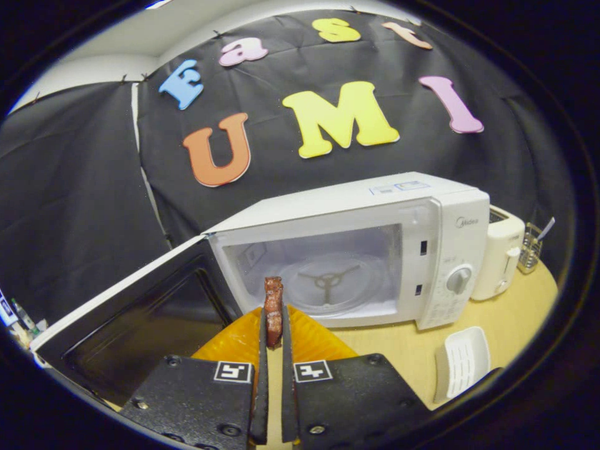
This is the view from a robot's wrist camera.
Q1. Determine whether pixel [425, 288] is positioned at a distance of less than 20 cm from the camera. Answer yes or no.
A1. no

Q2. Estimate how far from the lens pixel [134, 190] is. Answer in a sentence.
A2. The depth of pixel [134, 190] is 70.4 cm.

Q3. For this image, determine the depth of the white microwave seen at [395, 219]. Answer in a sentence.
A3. The depth of the white microwave seen at [395, 219] is 23.8 cm.

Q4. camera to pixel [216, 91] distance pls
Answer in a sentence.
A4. The z-distance from the camera to pixel [216, 91] is 62.4 cm.

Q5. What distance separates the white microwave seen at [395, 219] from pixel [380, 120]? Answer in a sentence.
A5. The estimated distance from pixel [380, 120] to the white microwave seen at [395, 219] is 53.3 cm.

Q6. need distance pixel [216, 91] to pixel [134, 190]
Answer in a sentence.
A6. The direct distance between pixel [216, 91] and pixel [134, 190] works out to 65.7 cm.

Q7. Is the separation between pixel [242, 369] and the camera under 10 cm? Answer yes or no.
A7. yes

